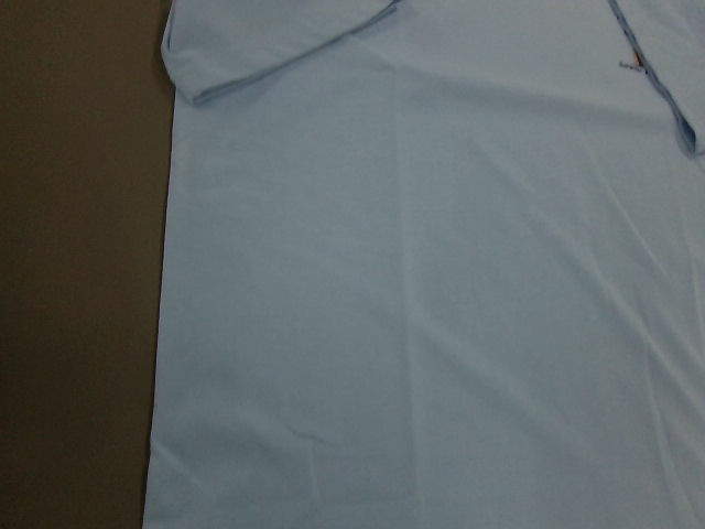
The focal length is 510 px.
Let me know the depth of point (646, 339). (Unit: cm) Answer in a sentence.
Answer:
The range from the camera to point (646, 339) is 36 centimeters.
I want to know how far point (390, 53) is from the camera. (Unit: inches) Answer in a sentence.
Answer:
The z-distance from the camera to point (390, 53) is 14 inches.
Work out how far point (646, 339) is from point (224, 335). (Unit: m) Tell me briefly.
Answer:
Straight-line distance, point (646, 339) to point (224, 335): 0.28 meters.
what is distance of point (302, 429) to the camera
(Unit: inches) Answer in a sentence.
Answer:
From the viewpoint of this photo, point (302, 429) is 11 inches away.
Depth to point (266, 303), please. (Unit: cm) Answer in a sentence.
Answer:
Point (266, 303) has a depth from the camera of 29 centimeters.
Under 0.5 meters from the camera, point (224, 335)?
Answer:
yep
